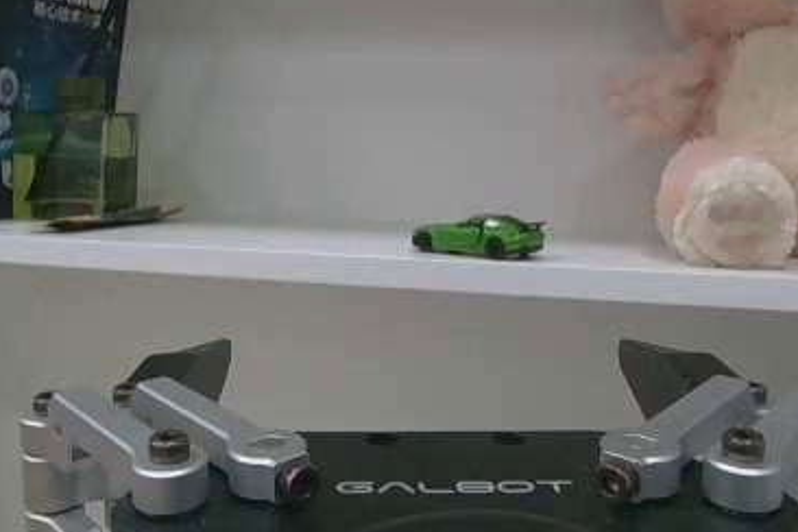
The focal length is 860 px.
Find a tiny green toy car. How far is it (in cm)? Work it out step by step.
Position in the image: (502, 236)
Endpoints: (413, 236), (543, 236)
Apparent size = 543 − 413 = 130 px
Actual size ≈ 7.9 cm
Distance from the camera = focal length × actual size / apparent size = 860 × 7.9 / 130 = 52.3 cm
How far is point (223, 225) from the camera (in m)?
0.69
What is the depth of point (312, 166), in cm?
75.7
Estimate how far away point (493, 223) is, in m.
0.50
